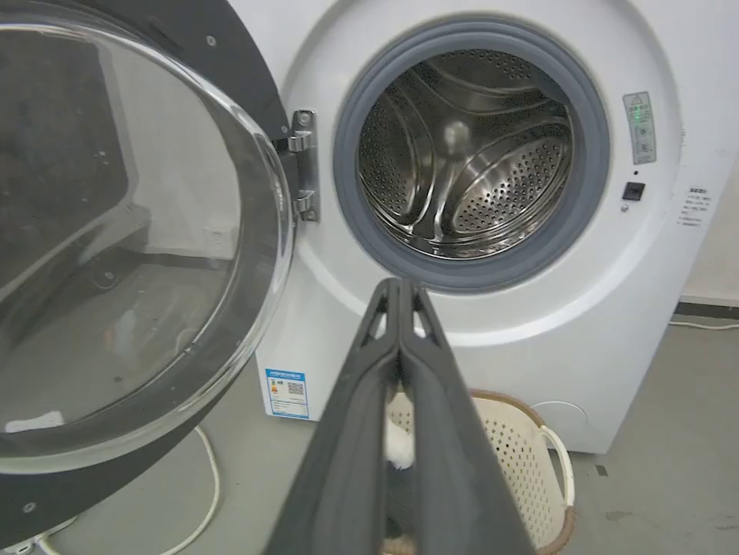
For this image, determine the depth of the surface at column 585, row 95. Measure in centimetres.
Depth: 38.3cm.
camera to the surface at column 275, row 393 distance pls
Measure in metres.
Estimated at 0.673m.
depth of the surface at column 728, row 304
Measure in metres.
Approximately 0.958m.
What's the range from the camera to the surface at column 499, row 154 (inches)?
It's roughly 29.7in from the lens.
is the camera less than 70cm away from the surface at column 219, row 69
yes
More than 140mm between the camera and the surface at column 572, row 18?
yes
